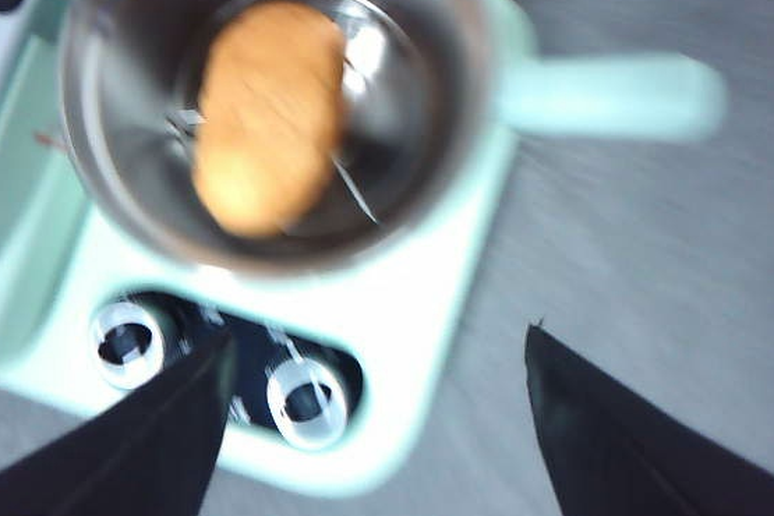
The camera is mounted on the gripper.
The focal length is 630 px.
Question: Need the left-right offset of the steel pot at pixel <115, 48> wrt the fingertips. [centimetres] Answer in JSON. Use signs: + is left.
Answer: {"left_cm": 9.3}

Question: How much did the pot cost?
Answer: I can't tell what the pot cost from a photo.

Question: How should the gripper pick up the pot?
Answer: Grip it by the long side handle and keep it level so that nothing inside tips out.

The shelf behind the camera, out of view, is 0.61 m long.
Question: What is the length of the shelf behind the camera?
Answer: 0.61 m

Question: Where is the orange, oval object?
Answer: The orange object is inside the metal pot.

